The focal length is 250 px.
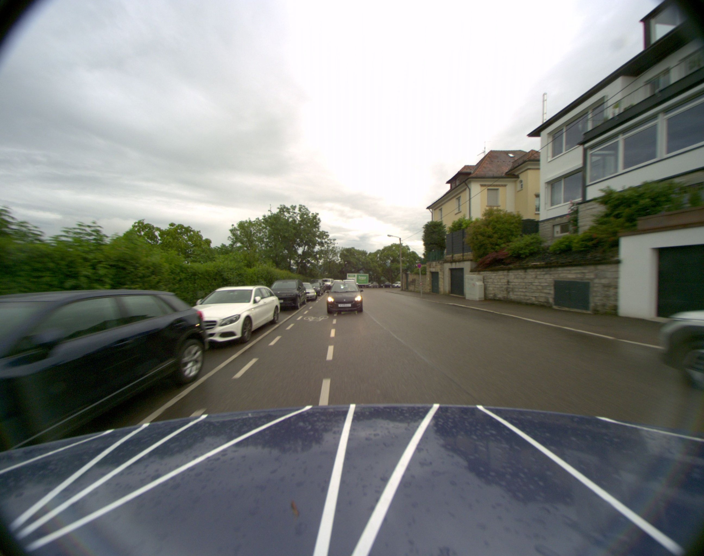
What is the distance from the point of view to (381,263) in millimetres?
79953

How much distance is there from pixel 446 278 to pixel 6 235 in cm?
2238

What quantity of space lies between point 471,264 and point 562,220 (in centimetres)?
581

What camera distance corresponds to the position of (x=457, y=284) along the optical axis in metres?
19.9

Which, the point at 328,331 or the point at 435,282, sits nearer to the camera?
the point at 328,331

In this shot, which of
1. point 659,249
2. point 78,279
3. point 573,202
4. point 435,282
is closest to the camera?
point 78,279

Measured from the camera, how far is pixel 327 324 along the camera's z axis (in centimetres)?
935

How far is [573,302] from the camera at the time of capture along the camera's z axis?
969 cm

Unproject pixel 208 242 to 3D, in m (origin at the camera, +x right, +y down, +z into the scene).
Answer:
(-16.87, -4.39, 28.71)

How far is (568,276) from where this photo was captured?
995 centimetres

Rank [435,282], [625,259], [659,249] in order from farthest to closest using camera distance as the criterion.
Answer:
[435,282]
[625,259]
[659,249]

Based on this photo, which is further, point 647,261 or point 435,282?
point 435,282

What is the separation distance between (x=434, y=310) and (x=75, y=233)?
1329 cm

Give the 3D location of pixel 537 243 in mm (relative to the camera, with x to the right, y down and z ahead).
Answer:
(9655, -1925, 12944)

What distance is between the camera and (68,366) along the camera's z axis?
7.28 ft

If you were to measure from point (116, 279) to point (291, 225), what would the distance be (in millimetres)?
30330

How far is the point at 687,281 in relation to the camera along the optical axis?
6.71m

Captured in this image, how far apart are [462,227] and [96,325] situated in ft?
72.5

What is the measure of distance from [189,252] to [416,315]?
91.2ft

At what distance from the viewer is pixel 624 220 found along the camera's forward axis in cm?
860

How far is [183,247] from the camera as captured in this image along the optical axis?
2540 centimetres

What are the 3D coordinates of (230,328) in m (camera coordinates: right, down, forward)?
(-2.91, 1.14, 5.86)
